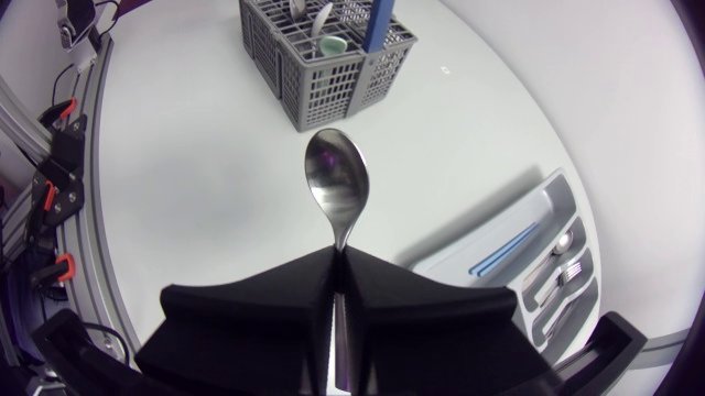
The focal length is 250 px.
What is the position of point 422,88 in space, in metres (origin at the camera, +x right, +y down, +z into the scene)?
(0.134, -0.162, 0.382)

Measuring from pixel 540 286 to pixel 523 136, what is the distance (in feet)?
0.96

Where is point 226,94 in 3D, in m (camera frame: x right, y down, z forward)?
(-0.164, -0.129, 0.312)

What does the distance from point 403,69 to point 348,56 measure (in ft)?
0.71

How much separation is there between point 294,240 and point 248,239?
0.165 ft

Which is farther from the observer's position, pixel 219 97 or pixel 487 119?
pixel 487 119

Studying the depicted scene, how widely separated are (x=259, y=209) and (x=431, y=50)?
0.44 meters

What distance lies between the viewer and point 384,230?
28.2cm

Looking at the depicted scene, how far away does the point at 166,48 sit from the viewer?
0.33 m

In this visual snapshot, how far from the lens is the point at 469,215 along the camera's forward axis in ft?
1.02

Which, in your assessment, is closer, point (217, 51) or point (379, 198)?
point (379, 198)

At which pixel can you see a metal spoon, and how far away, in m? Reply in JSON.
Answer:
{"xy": [334, 180], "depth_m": 0.105}

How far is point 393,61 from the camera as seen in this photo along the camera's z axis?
0.26 m

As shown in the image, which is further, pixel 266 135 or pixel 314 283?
pixel 266 135

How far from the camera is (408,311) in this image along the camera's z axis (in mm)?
38

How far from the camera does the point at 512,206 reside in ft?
0.89

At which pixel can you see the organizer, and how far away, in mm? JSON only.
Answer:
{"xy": [551, 198], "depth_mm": 350}

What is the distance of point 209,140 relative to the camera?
28.3cm

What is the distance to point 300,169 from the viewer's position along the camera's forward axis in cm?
29.0
